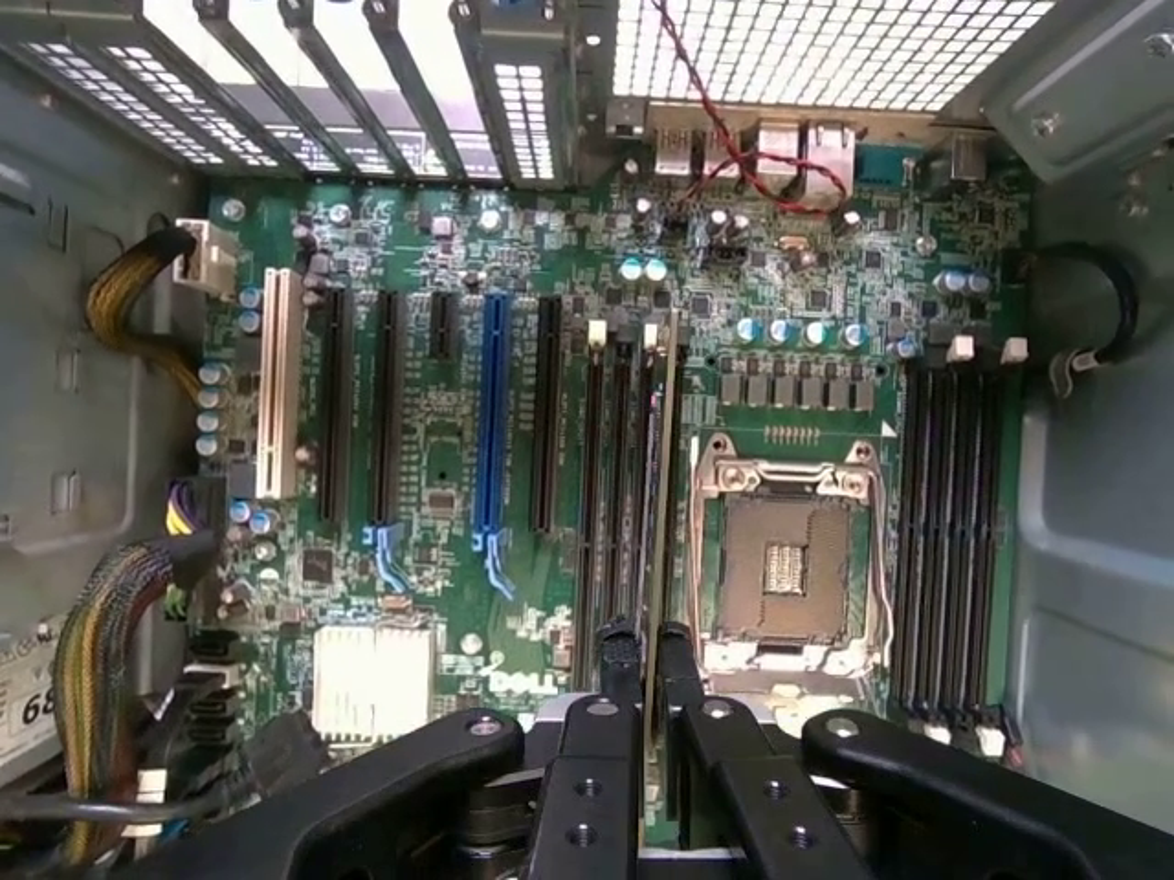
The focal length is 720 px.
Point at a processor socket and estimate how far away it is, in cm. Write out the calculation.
Pixel: (791, 567)
Opposite edges: (788, 461), (788, 681)
Span in the image = 681 - 461 = 220 px
Real span ≈ 8.4 cm
Distance from the camera = focal length * real span / span in the image = 720 * 8.4 / 220 = 27.5 cm
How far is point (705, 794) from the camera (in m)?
0.095
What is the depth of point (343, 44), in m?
0.183
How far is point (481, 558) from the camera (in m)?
0.282
